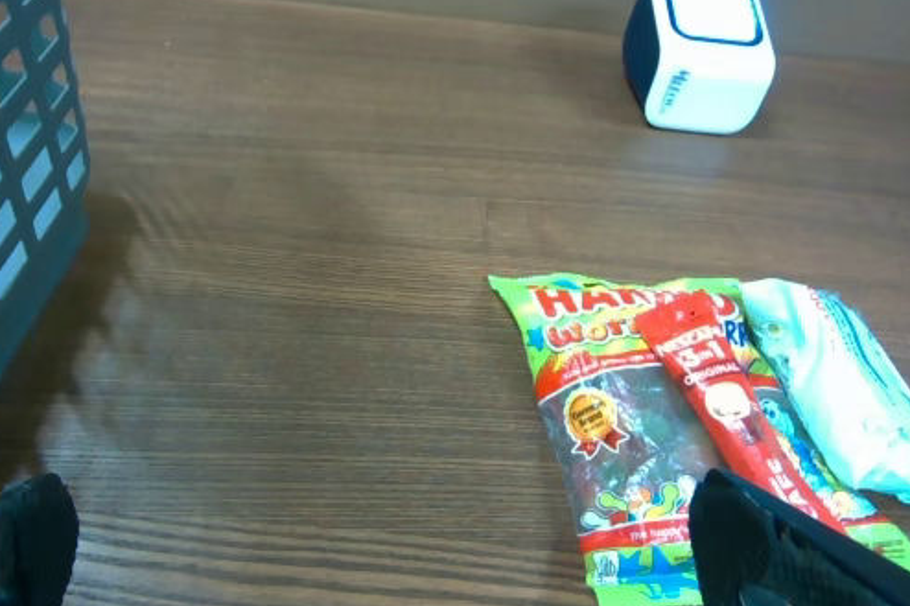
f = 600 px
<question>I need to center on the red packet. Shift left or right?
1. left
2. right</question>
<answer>2. right</answer>
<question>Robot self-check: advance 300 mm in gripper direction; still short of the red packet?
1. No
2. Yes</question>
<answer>1. No</answer>
